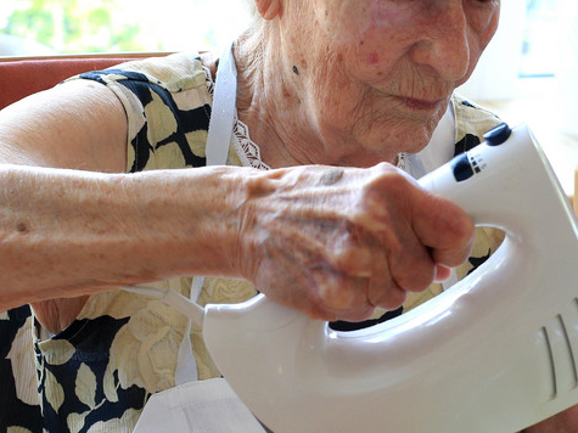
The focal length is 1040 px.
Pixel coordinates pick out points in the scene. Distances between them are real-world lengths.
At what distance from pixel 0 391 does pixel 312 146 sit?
0.41 meters

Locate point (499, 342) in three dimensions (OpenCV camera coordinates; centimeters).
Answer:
(14, 9, 71)

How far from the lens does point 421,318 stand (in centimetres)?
75

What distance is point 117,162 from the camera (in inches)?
39.8

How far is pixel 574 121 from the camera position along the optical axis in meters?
2.05

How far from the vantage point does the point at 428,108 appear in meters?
1.01

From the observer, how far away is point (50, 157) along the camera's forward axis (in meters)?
0.91

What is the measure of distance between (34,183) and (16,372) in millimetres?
366

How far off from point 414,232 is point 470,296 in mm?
72

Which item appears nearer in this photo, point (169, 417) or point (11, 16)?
point (169, 417)

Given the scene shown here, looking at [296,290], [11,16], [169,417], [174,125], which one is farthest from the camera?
[11,16]

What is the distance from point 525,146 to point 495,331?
0.13 m

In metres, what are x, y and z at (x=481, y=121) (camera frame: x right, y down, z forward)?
(0.22, -0.11, 1.20)

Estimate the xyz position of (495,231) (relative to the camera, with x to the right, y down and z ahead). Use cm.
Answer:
(23, 2, 114)

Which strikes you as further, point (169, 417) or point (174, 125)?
point (174, 125)

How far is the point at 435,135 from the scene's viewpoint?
3.86 feet

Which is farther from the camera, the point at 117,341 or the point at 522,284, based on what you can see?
the point at 117,341

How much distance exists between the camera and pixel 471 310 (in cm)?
72

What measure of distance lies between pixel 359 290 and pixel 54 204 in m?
0.23

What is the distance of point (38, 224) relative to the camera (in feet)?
2.44

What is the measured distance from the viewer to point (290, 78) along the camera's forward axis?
1.06 metres

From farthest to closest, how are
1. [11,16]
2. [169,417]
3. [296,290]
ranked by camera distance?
[11,16]
[169,417]
[296,290]

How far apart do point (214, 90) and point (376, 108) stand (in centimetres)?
19
